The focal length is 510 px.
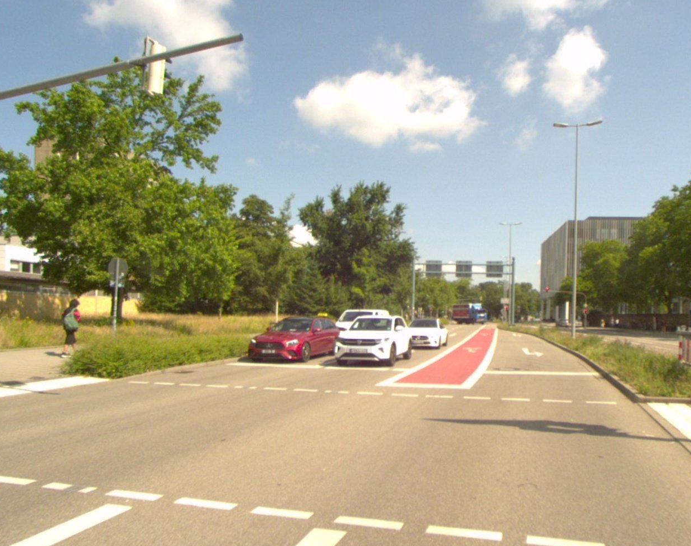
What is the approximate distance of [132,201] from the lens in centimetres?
2434

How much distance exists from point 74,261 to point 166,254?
5.95m

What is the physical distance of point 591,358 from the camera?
15510 millimetres

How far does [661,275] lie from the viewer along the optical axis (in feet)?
166

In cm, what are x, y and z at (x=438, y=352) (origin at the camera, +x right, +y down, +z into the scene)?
(423, 355, 2186)

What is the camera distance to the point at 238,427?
771cm

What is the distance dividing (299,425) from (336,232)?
57.2m

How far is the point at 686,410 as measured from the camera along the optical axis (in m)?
7.66

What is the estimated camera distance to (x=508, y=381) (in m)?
12.4

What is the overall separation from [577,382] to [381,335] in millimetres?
5812

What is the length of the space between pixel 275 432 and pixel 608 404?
6.20 m

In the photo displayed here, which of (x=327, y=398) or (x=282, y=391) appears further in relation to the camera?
(x=282, y=391)

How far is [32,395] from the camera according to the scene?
430 inches

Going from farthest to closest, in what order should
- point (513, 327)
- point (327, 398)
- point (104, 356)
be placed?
point (513, 327), point (104, 356), point (327, 398)

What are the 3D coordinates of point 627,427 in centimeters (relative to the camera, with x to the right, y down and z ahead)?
(430, 232, 704)

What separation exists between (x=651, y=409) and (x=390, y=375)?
708 cm

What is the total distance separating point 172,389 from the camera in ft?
38.2

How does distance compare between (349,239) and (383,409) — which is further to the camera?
(349,239)

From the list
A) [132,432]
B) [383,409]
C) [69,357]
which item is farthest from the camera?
[69,357]

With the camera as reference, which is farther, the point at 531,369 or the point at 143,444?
the point at 531,369

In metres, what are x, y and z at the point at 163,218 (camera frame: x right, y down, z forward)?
(-9.33, -2.74, 28.59)

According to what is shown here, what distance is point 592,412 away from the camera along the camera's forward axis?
8.20 meters

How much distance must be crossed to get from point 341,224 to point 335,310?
1516 centimetres
